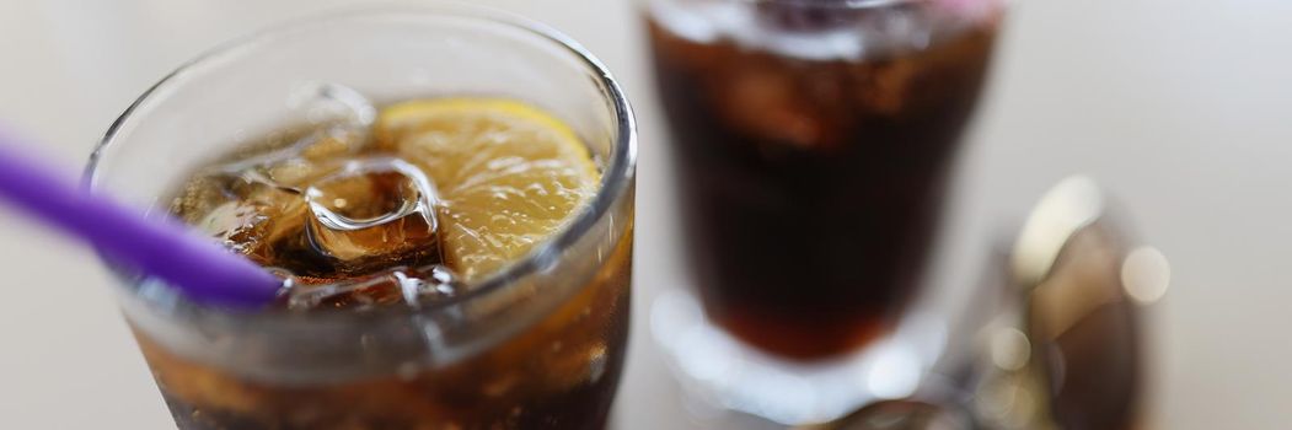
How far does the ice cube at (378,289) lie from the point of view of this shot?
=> approx. 263 mm
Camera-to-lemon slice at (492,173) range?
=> approx. 289 mm
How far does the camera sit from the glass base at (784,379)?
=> approx. 411 mm
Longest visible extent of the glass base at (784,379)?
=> approx. 57 mm
